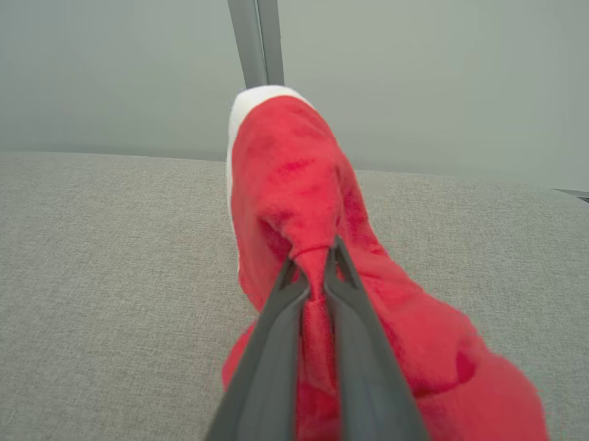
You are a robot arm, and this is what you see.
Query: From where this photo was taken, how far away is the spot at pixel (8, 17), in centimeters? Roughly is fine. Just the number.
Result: 47
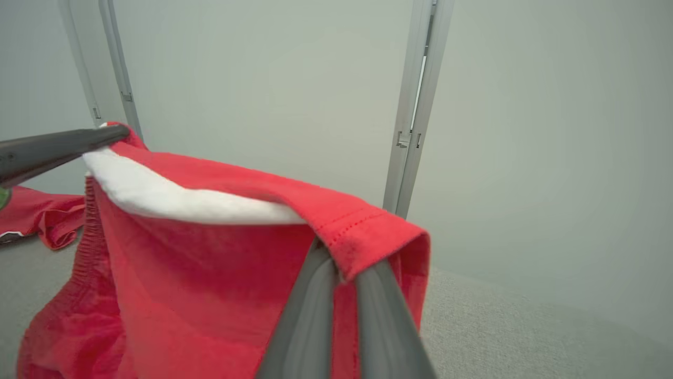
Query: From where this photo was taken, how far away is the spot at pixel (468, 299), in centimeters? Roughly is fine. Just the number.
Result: 33
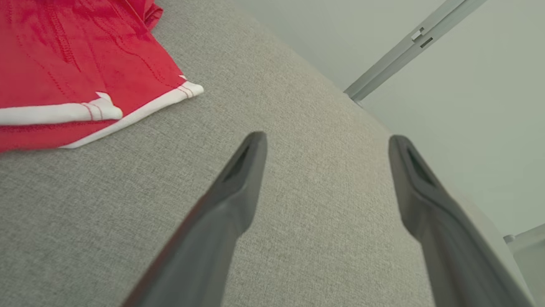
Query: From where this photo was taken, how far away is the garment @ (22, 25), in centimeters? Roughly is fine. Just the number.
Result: 19
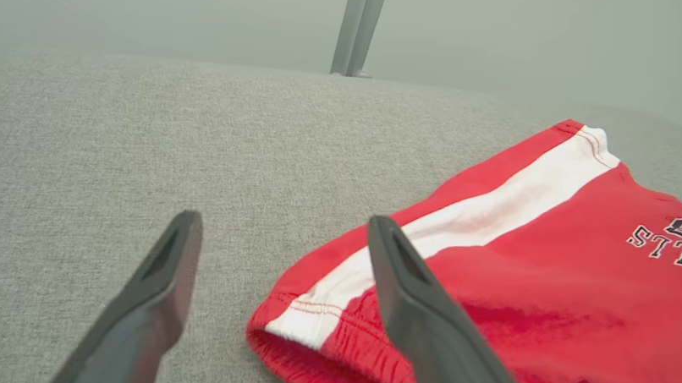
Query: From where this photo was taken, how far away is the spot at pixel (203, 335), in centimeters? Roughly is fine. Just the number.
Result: 16
